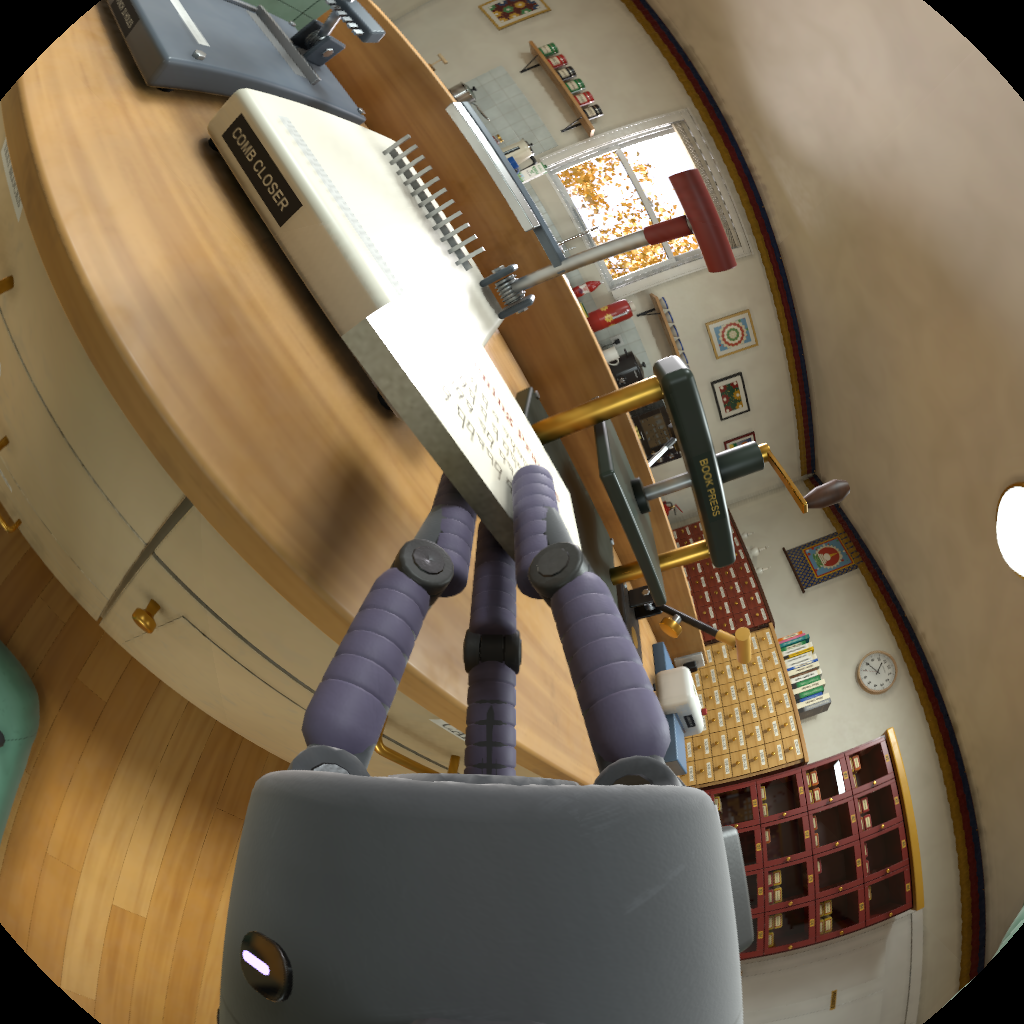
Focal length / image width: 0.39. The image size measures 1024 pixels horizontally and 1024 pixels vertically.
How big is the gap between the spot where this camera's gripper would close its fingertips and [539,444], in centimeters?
9.5

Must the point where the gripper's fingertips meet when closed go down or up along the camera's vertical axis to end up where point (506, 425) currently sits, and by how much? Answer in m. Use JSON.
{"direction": "up", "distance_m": 0.037}

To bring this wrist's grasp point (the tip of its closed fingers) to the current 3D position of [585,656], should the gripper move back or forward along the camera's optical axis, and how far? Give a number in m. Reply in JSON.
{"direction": "back", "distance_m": 0.061}

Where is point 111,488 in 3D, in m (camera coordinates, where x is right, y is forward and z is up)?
(-0.265, 0.165, 0.016)

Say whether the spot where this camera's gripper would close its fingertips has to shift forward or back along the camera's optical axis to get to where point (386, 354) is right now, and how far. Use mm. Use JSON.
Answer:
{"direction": "back", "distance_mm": 45}

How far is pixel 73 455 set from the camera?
152 mm

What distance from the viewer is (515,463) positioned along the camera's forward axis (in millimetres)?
149

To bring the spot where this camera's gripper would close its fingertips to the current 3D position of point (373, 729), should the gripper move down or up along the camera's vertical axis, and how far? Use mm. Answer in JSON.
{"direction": "down", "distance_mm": 36}

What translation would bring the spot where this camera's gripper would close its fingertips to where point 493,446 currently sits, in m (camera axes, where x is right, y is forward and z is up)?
(-0.001, 0.001, 0.023)

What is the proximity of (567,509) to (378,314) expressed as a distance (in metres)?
0.15

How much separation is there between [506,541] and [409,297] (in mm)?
85

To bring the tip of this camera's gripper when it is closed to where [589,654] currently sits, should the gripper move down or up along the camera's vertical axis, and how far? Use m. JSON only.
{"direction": "down", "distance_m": 0.025}

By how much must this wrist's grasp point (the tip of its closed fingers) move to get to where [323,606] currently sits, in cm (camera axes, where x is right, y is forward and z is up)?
(-7.9, 3.0, -4.1)

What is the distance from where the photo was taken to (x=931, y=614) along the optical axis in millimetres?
1359

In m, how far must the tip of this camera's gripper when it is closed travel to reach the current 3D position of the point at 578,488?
0.42

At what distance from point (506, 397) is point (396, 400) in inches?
3.90

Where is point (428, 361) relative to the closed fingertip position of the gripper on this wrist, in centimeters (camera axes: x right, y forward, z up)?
(-1.8, -2.4, 4.4)

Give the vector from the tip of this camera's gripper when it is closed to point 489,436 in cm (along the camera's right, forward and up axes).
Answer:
(-0.2, 0.2, 2.7)

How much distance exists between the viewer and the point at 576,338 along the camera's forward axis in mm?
526

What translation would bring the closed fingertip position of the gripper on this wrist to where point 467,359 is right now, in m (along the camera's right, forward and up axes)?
(-0.012, 0.017, 0.061)
